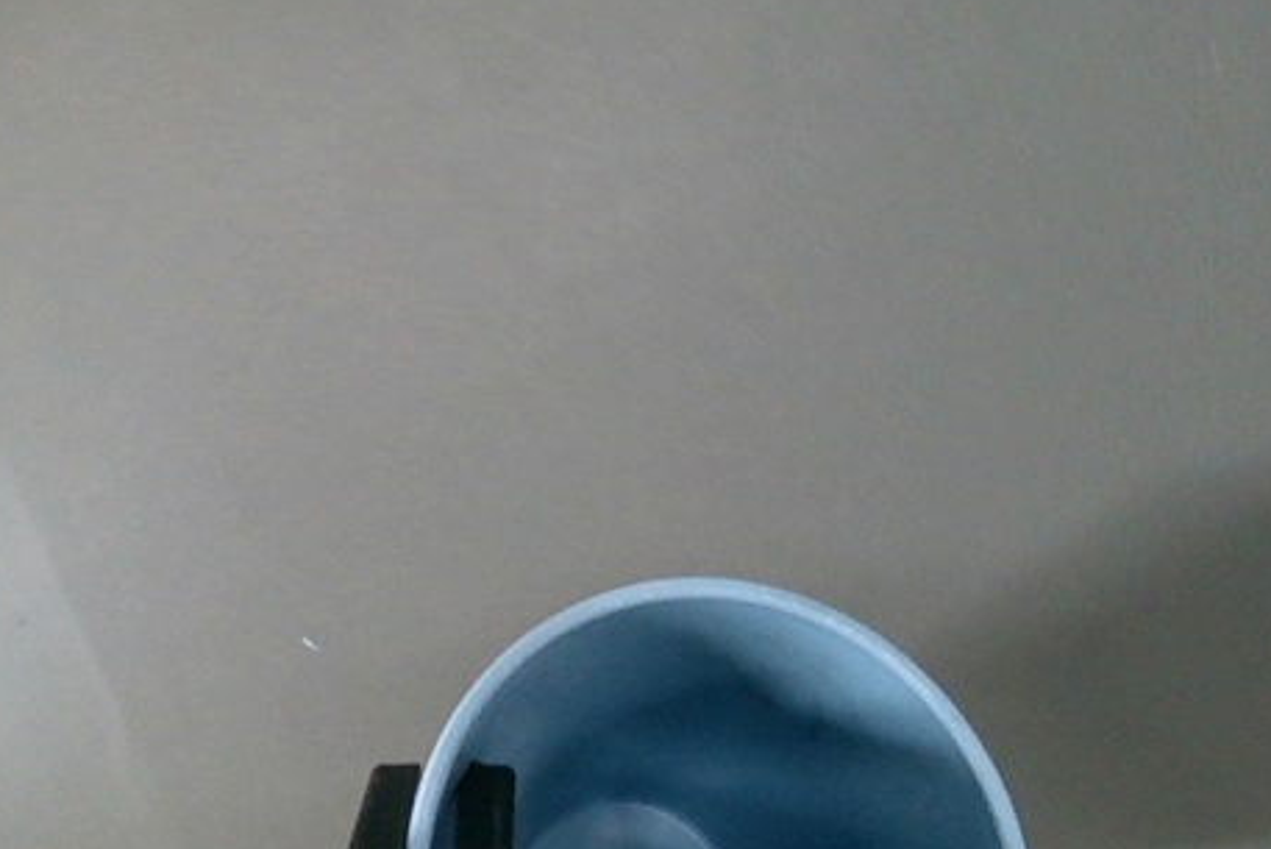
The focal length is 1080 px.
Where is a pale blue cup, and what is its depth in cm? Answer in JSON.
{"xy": [710, 736], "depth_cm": 20.1}
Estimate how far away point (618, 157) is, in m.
0.302
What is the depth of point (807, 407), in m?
0.292
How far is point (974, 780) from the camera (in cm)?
15.6
